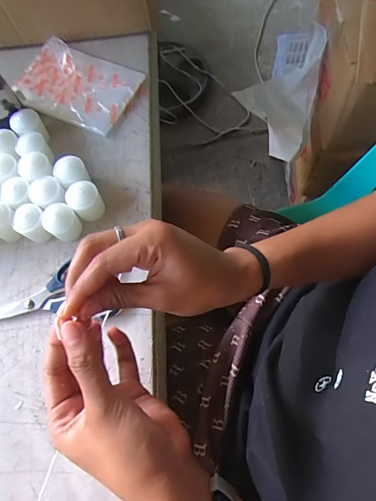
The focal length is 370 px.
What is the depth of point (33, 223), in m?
0.428
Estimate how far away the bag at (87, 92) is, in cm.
53.2
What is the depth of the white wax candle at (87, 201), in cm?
44.7
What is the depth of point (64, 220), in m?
0.424
